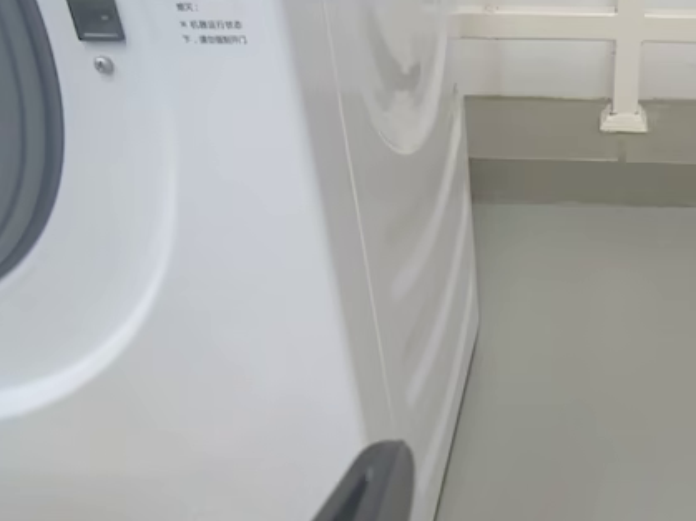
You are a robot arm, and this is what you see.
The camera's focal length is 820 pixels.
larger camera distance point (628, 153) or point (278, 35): Point (628, 153).
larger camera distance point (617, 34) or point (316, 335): Point (617, 34).
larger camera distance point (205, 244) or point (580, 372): Point (580, 372).
